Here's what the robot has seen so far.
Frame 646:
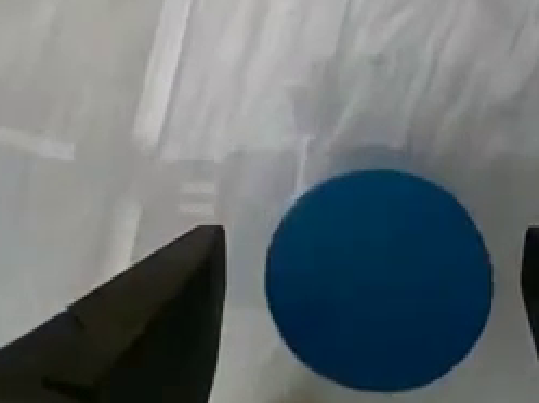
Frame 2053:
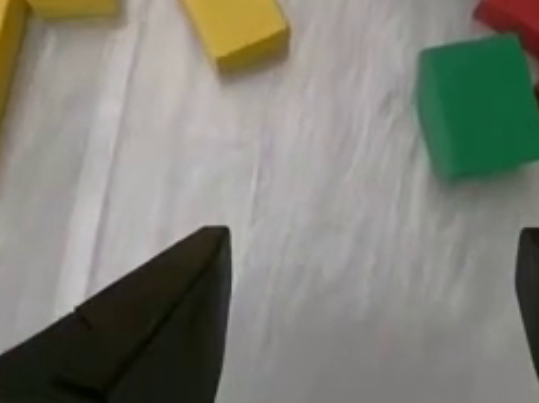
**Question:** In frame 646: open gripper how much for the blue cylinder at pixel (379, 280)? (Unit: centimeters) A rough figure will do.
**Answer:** Maybe 3 centimetres.

